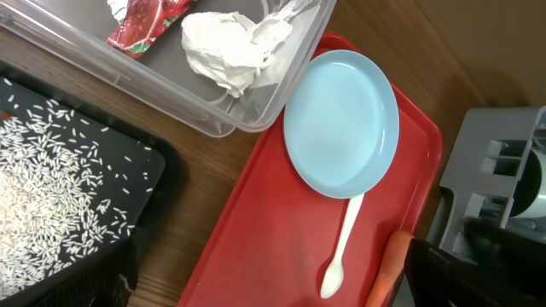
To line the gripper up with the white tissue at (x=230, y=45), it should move 1.5 inches left and 2.0 inches up.
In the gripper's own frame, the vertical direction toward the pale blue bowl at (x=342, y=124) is down.
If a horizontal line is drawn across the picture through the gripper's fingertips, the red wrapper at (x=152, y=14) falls above it.
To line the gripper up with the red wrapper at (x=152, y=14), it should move 4.2 inches left and 3.0 inches up.
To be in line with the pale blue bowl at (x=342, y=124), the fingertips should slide 3.6 inches right.
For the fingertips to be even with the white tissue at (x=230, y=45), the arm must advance 7.5 inches.
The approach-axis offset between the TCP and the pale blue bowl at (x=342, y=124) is 10.8 inches.
